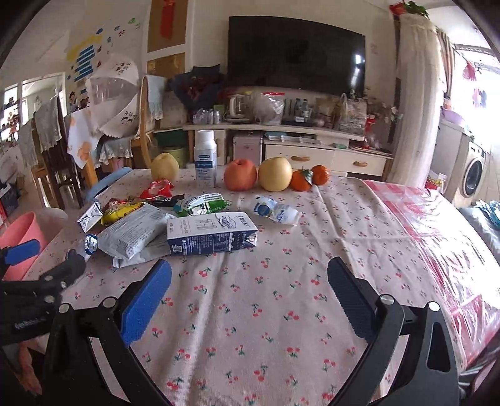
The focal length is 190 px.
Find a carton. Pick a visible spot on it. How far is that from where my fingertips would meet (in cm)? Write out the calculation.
Where the fingertips would meet: pixel (252, 259), depth ≈ 12.9 cm
Carton: pixel (212, 237), depth ≈ 25.7 cm
Ahead = object depth - fingertip depth = 25.7 - 12.9 = 12.8 cm
Right of the fingertips ≈ -5.3 cm
Down from the fingertips ≈ 0.6 cm
Distance = √(ahead² + right² + down²) = √(12.8² + (-5.3)² + 0.6²) = 13.9 cm
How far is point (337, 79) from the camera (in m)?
1.28
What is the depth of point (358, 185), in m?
0.48
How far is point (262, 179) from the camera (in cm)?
43.5
